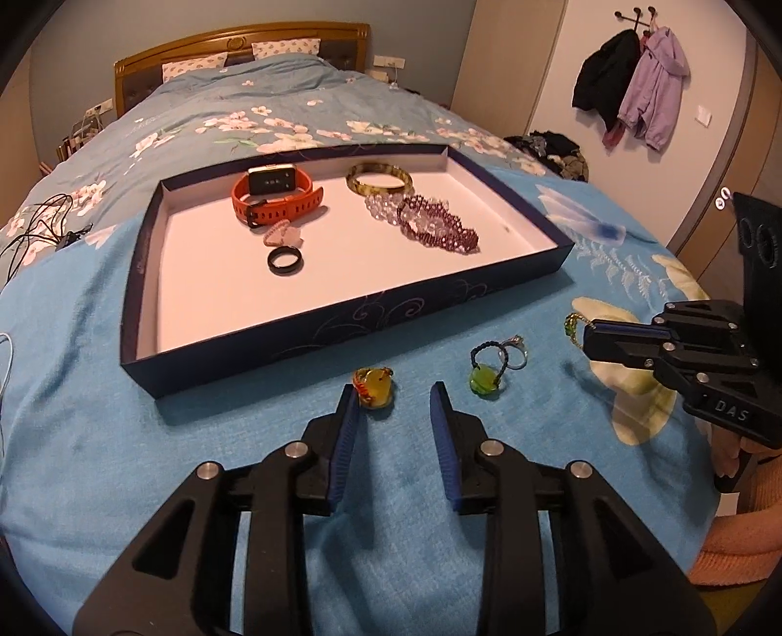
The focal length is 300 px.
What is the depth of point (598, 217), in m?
0.343
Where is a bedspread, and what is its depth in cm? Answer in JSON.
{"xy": [395, 559], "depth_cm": 8.8}
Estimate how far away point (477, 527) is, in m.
0.100
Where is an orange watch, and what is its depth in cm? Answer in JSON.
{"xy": [267, 179], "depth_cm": 21.5}
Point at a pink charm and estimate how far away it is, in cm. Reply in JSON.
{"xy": [281, 233], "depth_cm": 18.6}
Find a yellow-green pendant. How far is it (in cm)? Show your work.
Position in the image: (484, 383)
Edge pixels: (483, 364), (483, 395)
Apparent size = 395 - 364 = 31 px
True size ≈ 1.5 cm
Depth = focal length × true size / apparent size = 300 × 1.5 / 31 = 14.5 cm
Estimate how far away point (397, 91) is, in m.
1.104
